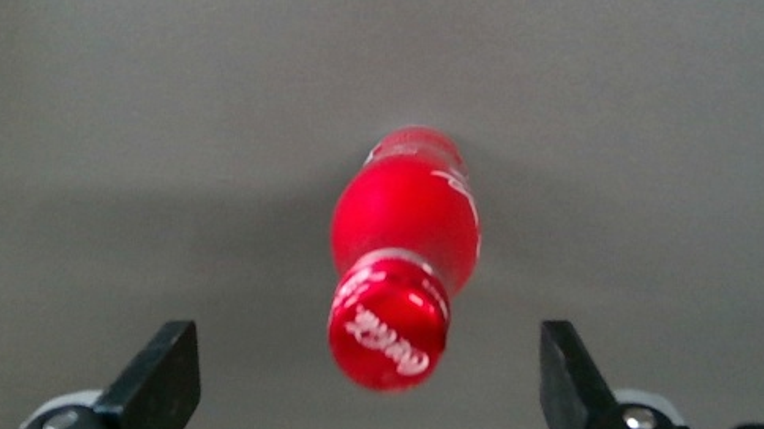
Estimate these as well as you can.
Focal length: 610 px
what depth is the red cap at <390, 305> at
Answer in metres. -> 0.127 m
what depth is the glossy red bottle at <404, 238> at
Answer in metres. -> 0.150 m
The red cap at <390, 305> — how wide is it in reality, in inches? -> 1.0 in
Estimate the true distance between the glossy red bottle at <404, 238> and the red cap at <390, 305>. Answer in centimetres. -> 2.6 cm
